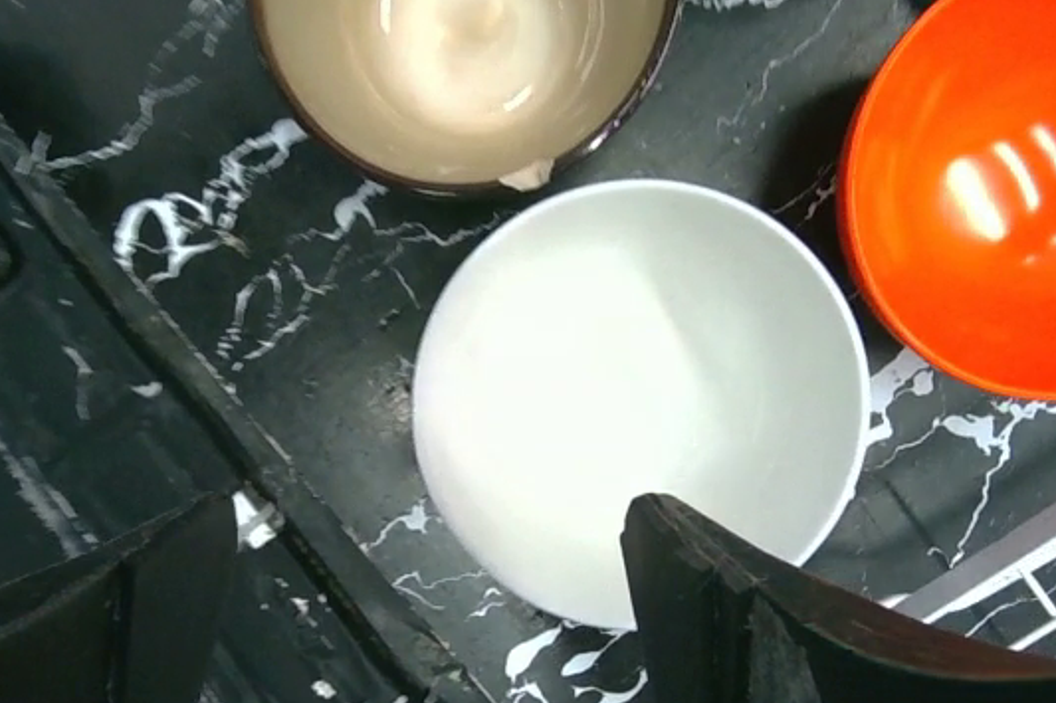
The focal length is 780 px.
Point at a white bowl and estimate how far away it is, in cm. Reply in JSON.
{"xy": [640, 337], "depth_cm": 24.8}
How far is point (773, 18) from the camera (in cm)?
24.3
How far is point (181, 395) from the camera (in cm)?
28.0
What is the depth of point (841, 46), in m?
0.24
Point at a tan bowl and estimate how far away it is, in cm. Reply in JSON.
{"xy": [460, 64], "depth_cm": 24.5}
